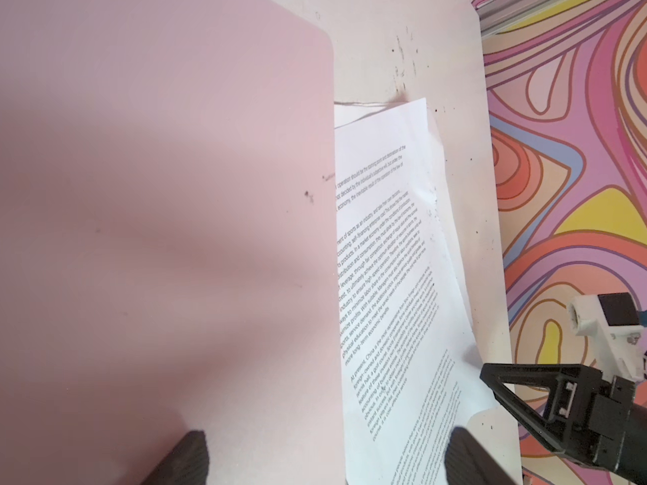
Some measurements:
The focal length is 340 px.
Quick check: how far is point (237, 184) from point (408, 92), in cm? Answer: The actual distance between point (237, 184) and point (408, 92) is close to 21.8 cm.
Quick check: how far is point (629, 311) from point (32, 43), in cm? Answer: The actual distance between point (629, 311) and point (32, 43) is close to 42.1 cm.
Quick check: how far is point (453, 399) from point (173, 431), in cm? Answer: The actual distance between point (453, 399) and point (173, 431) is close to 27.9 cm.
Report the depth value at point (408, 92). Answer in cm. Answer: Point (408, 92) is at a depth of 30.3 cm.
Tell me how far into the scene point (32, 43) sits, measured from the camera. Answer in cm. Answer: The distance from the camera to point (32, 43) is 9.6 cm.
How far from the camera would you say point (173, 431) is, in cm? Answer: Point (173, 431) has a depth from the camera of 11.6 cm.
